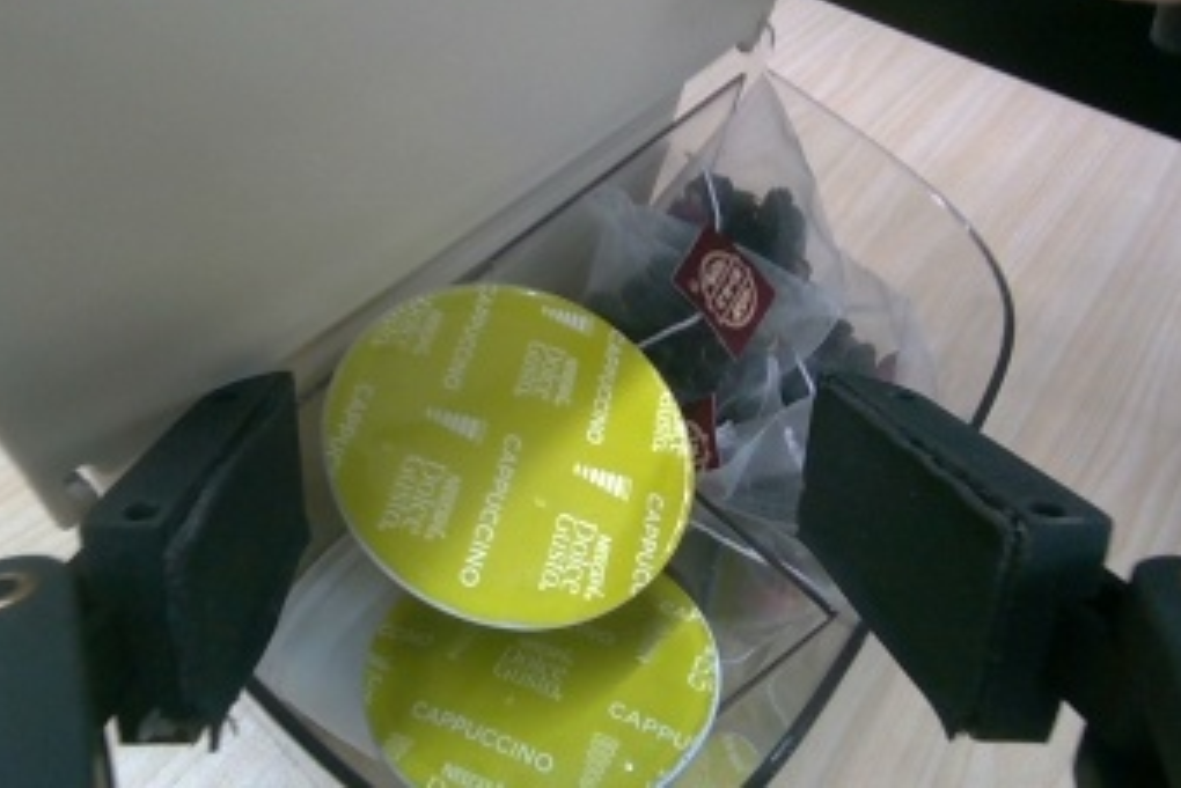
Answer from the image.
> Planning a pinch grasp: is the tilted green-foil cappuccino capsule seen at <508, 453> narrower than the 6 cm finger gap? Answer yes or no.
Yes.
